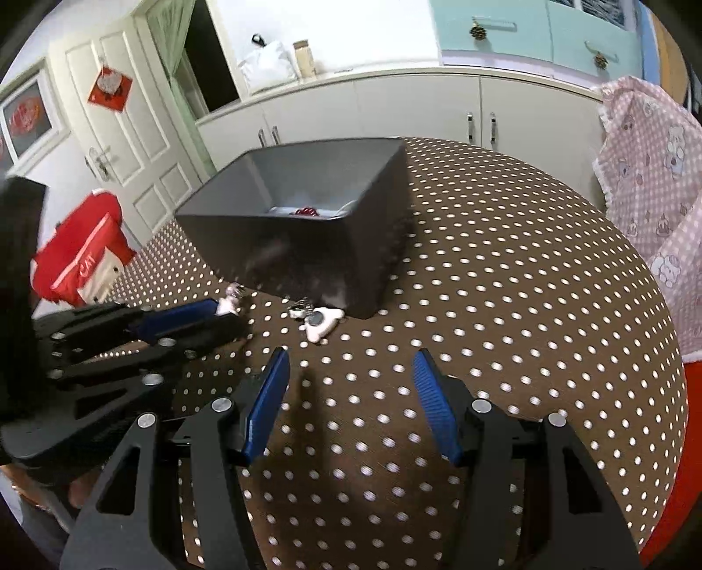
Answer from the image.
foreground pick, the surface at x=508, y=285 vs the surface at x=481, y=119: surface at x=508, y=285
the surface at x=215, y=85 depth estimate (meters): 1.502
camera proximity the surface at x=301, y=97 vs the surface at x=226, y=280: surface at x=226, y=280
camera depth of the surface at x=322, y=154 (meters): 0.180
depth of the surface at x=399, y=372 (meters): 0.124
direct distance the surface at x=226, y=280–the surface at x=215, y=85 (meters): 2.260
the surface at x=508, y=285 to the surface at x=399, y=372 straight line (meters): 0.082
